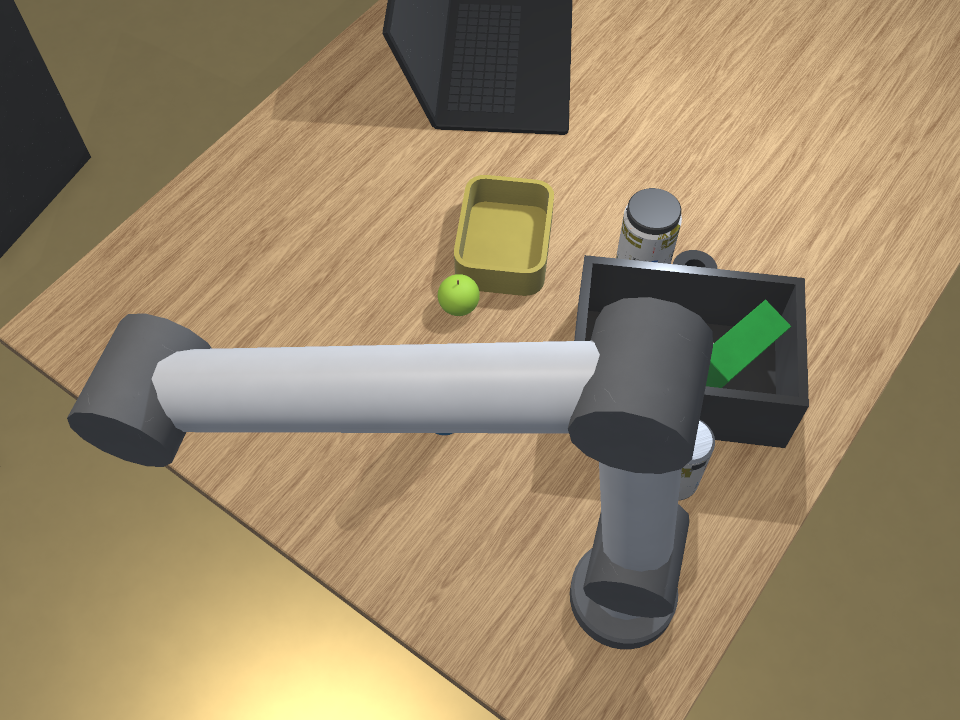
Question: Quick one: depth of the jar at (650, 227)?
Answer: roughly 1.39 meters

Question: Pick the nearer of the laptop at (486, 62) and the block at (744, 343).
Answer: the block

Question: What's the distance from my viewpoint to the bin at (504, 234)?
Answer: roughly 1.57 meters

Question: How far into the scene is point (725, 575), counting from the camera?
Answer: roughly 1.29 meters

